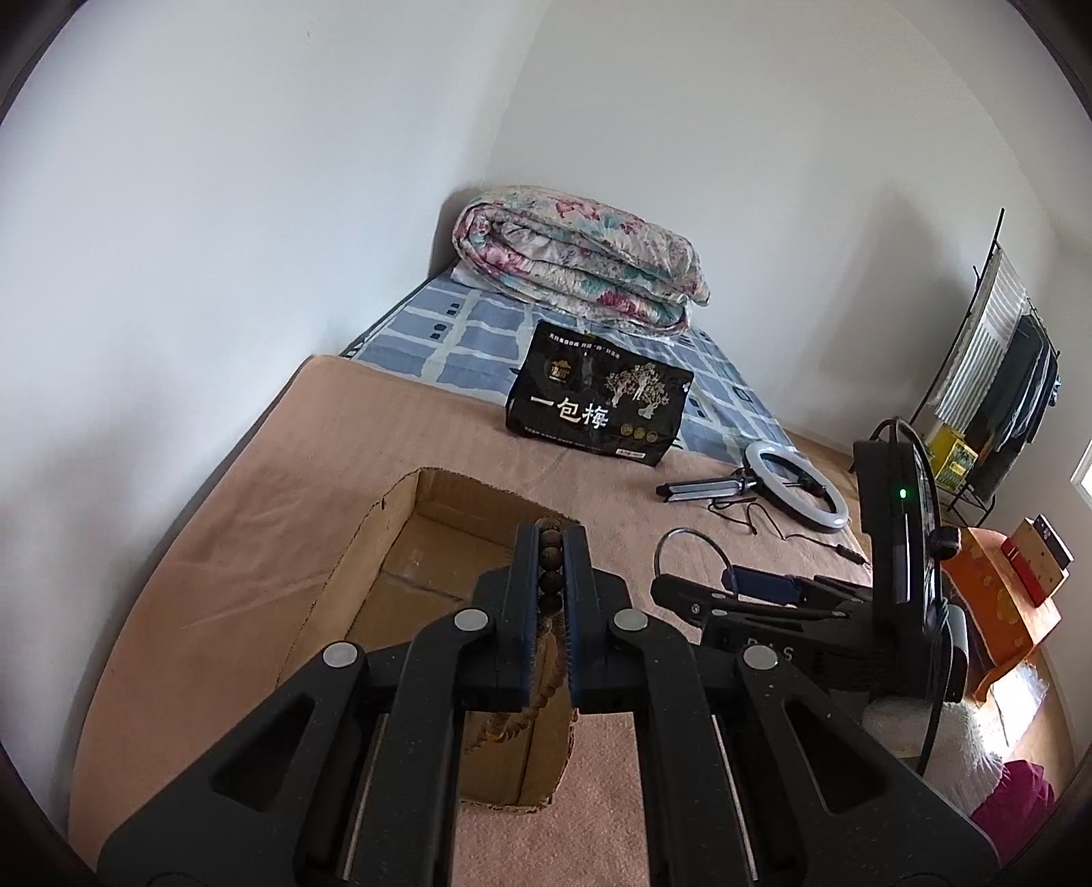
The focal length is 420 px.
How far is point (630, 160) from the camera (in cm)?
131.2
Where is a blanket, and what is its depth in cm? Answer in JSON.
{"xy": [589, 260], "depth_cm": 108.3}
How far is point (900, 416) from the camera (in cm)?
183.8
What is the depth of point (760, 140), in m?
1.212
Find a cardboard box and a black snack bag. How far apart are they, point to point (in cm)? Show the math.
Cardboard box: pixel (441, 528), depth ≈ 38.6 cm
Black snack bag: pixel (581, 392), depth ≈ 55.0 cm
Offset in the image plane ≈ 20.4 cm
Depth offset = 55.0 − 38.6 = 16.4 cm
Straight-line distance = √(offset in the image plane² + depth offset²) = √(20.4² + 16.4²) = 26.2 cm
